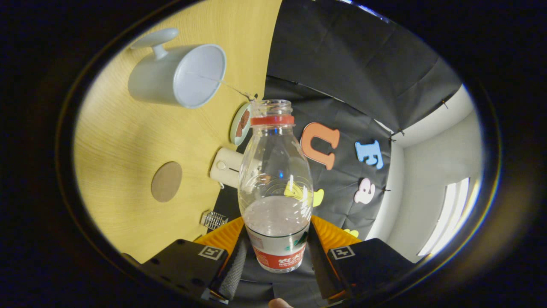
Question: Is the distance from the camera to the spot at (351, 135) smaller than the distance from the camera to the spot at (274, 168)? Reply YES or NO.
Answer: NO.

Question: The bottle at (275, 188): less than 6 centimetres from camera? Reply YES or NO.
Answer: NO.

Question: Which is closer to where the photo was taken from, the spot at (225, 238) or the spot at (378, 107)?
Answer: The spot at (225, 238).

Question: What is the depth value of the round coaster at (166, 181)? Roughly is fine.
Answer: 23 centimetres.

